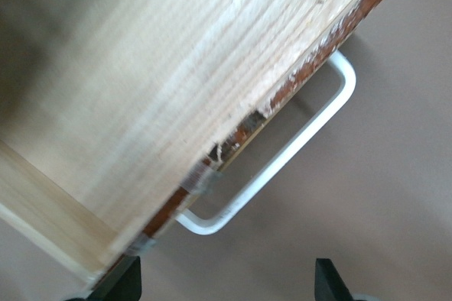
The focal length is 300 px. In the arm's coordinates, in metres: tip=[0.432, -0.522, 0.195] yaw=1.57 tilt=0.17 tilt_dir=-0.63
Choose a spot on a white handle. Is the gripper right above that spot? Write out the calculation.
White handle: at (199, 226)
Going straight down, the gripper lands at: (255, 166)
Gap right in the picture ≈ -0.032 m
Gap up in the picture ≈ -0.008 m
Picture right, in the arm's axes = (cos(yaw), sin(yaw)) = (cos(1.57), sin(1.57)) = (0.001, 1.000)
Picture up, in the arm's axes = (-sin(yaw), cos(yaw)) = (-1.000, 0.001)
Move = gap right × picture right + gap up × picture up = -0.032 × (0.001, 1.000) + (-0.008) × (-1.000, 0.001) = (0.008, -0.032) m
Goal = tip + move = (0.432, -0.522) + (0.008, -0.032) = (0.440, -0.554) m
Distance to move = √(0.008² + (-0.032)²) = 0.033 m
Lined up (within 0.02 m)? 0.033 ≥ 0.02, so no
